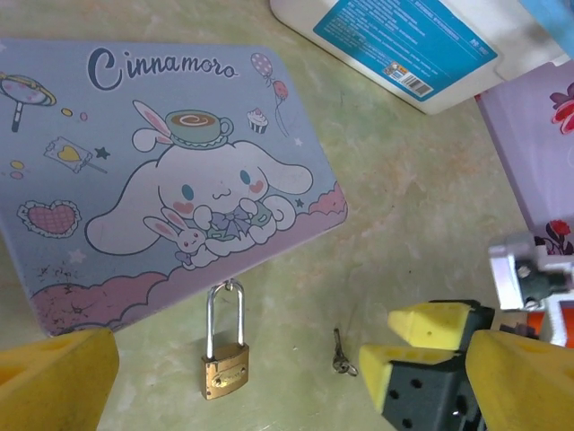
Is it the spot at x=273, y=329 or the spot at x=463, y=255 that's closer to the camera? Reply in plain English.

Between the spot at x=273, y=329 and the spot at x=463, y=255, the one that comes first in depth is the spot at x=273, y=329.

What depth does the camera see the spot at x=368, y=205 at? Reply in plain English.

From the lens, the spot at x=368, y=205 is about 363 mm away.

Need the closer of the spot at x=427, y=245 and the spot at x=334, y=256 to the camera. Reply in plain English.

Between the spot at x=334, y=256 and the spot at x=427, y=245, the nearer to the camera turns out to be the spot at x=334, y=256.

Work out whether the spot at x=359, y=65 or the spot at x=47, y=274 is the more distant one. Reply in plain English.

Of the spot at x=359, y=65 and the spot at x=47, y=274, the more remote from the camera is the spot at x=359, y=65.

